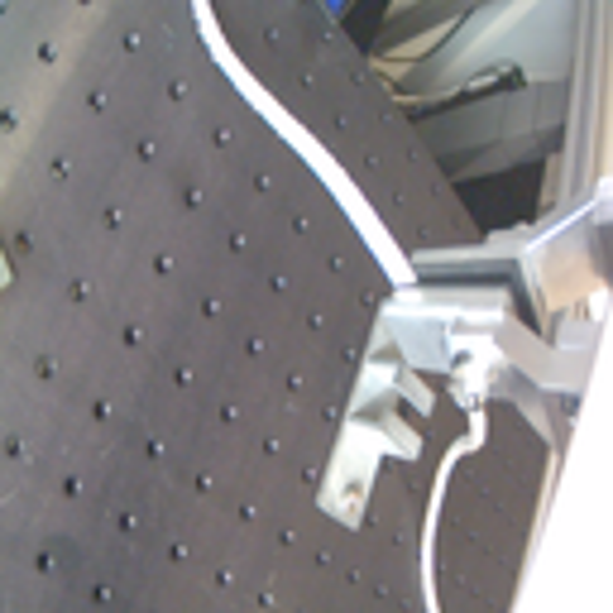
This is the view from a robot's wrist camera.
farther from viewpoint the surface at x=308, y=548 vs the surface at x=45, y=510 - The surface at x=308, y=548
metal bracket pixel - x=380, y=447
